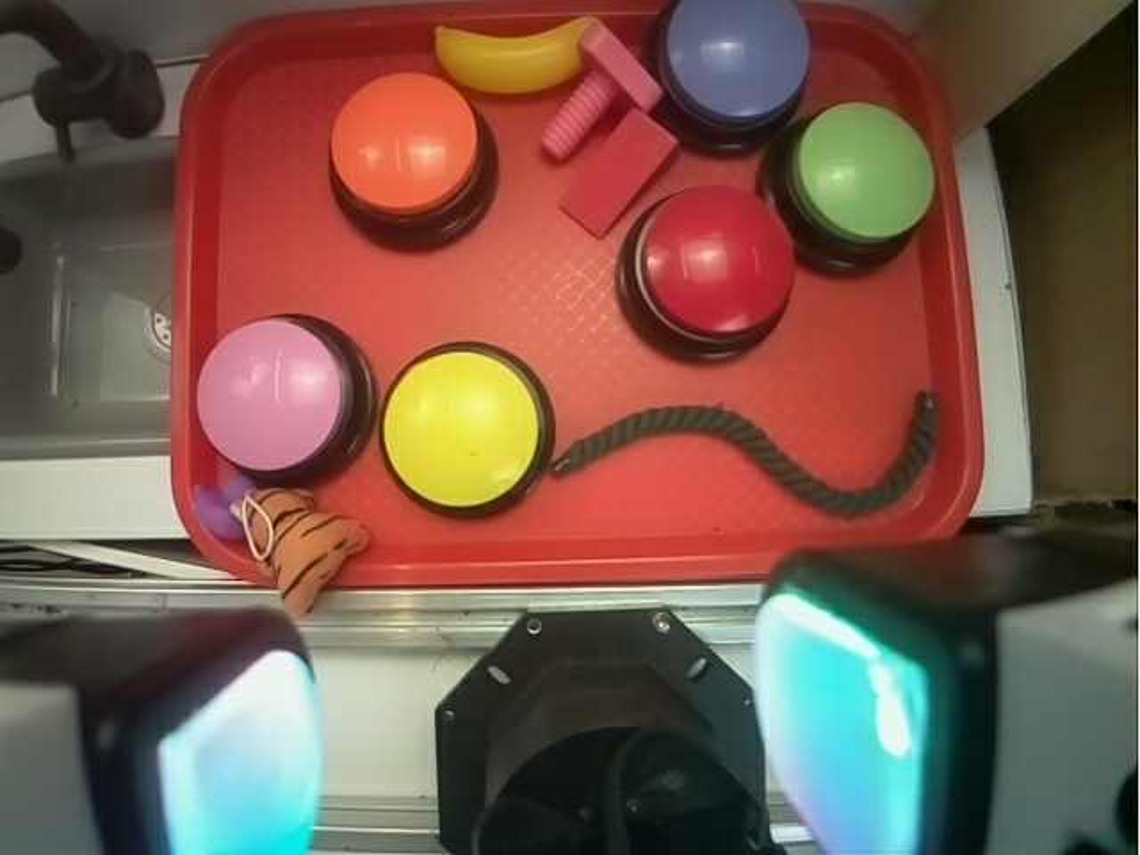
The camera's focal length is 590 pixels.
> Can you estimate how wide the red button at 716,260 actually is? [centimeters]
Approx. 7.6 cm.
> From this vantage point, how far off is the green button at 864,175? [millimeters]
Approx. 274 mm.
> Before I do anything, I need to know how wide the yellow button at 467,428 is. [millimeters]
Approx. 82 mm.
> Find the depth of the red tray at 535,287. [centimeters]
Approx. 30.3 cm.
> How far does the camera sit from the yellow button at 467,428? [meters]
Approx. 0.264 m.
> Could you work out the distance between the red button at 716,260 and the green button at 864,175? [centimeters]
Approx. 8.7 cm.
